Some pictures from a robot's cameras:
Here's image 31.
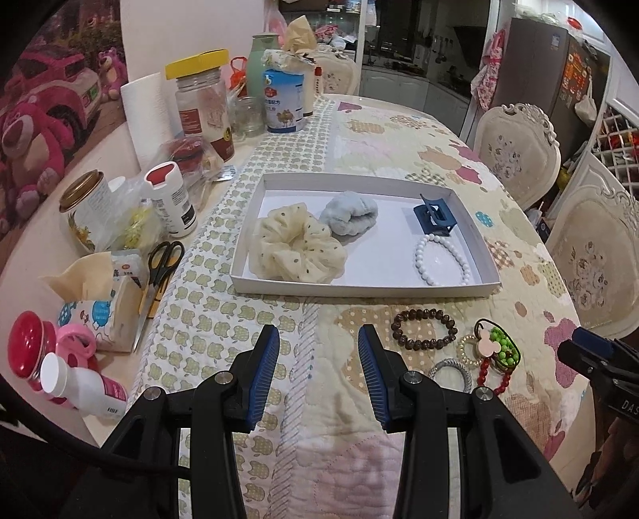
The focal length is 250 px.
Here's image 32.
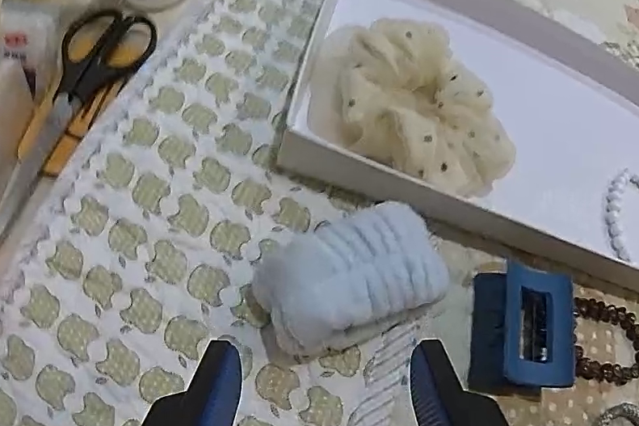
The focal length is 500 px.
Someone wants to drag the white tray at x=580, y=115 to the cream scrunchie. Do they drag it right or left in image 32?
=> Left
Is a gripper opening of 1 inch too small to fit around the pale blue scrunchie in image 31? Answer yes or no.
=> Yes
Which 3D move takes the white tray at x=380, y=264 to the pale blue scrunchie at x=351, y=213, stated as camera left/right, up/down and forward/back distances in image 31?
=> Left: 1.5 inches, up: 2.5 inches, back: 0.3 inches
